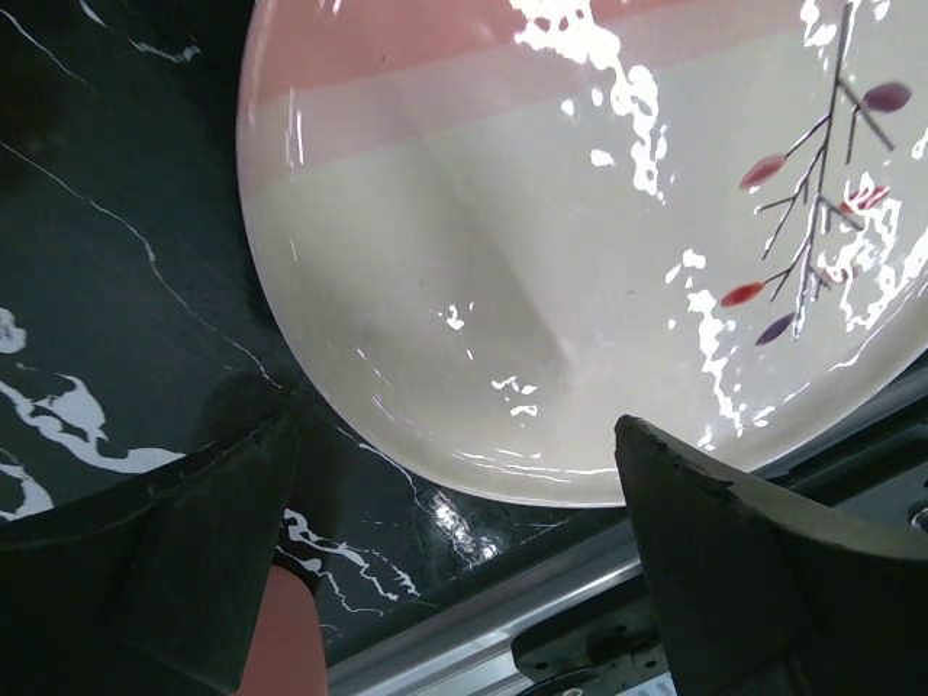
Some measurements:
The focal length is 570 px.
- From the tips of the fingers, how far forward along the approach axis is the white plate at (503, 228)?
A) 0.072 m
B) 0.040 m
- B
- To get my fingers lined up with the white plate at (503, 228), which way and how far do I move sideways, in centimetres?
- 1.2 cm to the right
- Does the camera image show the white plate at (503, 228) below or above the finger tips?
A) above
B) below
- A
